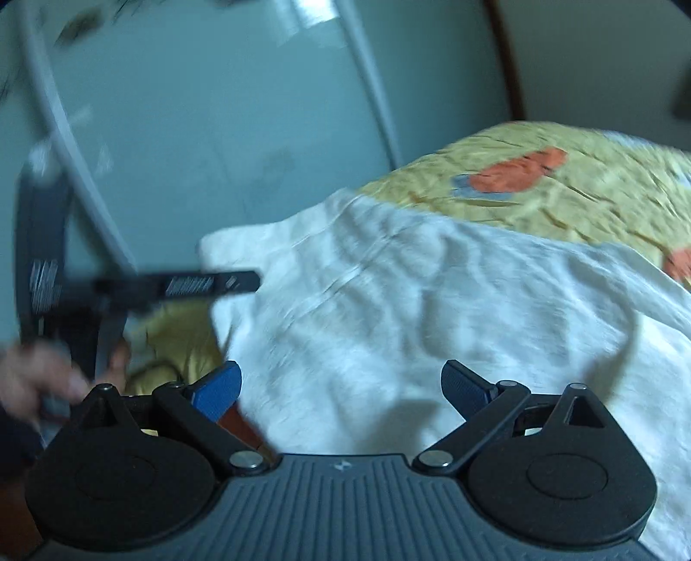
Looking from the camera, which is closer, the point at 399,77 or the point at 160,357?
the point at 160,357

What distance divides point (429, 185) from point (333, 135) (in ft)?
1.504

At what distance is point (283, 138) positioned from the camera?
0.680 m

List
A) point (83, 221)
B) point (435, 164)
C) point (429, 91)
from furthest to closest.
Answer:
point (429, 91)
point (83, 221)
point (435, 164)

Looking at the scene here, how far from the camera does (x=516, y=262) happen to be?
20.6 centimetres

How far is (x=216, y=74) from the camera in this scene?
1.765 ft

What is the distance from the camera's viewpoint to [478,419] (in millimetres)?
69

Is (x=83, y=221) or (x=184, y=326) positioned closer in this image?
(x=184, y=326)

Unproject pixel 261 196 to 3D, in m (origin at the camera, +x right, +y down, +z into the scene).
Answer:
(-0.190, -0.214, 0.702)

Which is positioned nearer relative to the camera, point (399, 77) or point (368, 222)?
point (368, 222)

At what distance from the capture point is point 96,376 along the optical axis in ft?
0.510

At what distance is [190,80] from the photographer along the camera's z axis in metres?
0.514

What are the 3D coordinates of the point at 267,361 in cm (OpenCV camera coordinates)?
(-5.0, 4.7, 20.4)

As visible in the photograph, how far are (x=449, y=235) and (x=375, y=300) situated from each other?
3.30 inches

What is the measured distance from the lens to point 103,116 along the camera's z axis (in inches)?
17.39

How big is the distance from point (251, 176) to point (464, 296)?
61.0cm

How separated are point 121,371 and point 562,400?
0.800ft

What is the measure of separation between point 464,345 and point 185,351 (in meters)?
0.226

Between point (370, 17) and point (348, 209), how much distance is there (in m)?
0.781

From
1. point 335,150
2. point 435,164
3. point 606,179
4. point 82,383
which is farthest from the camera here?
point 335,150

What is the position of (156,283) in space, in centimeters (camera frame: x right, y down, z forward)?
(-10.8, -0.4, 16.3)

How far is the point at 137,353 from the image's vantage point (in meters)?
0.274

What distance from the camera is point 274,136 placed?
668 millimetres
